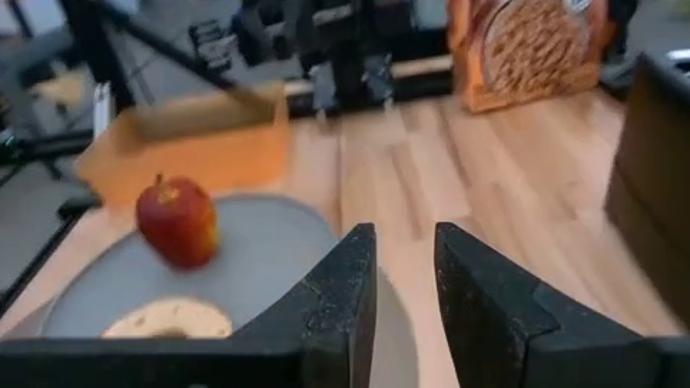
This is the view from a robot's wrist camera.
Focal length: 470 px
Q1. What's the minimum gripper opening that fits around the apple?
A1. ~8.7 cm

Q2. what is distance of the apple to the camera
A2. ~41.5 cm

Q3. What's the distance to the bagel from the camera position?
A3. ~37.9 cm

